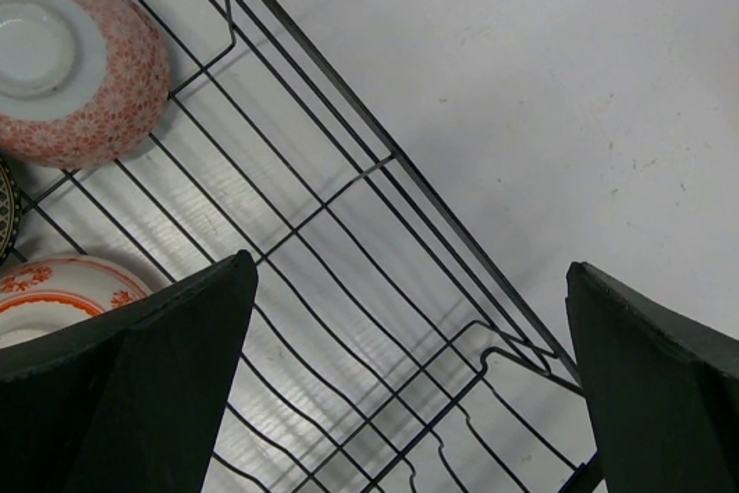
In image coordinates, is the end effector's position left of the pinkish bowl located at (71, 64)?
no
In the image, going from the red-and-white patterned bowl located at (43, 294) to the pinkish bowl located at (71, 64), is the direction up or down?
up
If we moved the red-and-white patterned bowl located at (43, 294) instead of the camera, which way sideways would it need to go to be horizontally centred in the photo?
right
